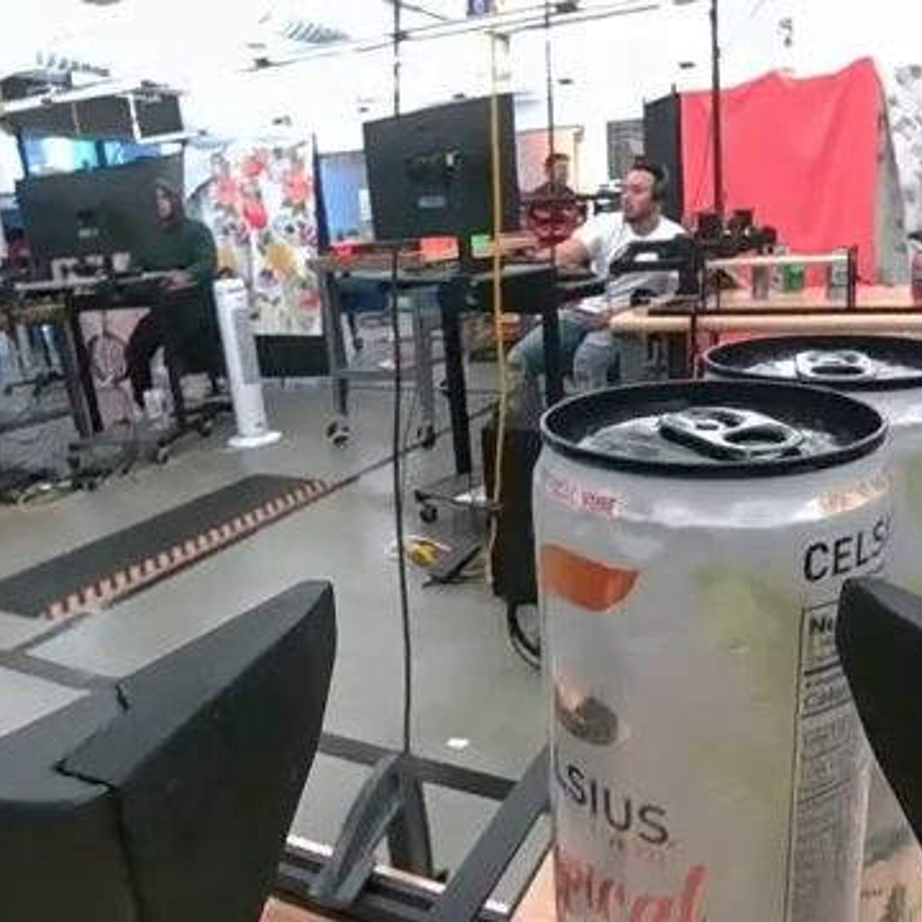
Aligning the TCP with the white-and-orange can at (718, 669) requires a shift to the right.
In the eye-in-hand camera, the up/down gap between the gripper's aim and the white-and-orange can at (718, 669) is 12 mm down.
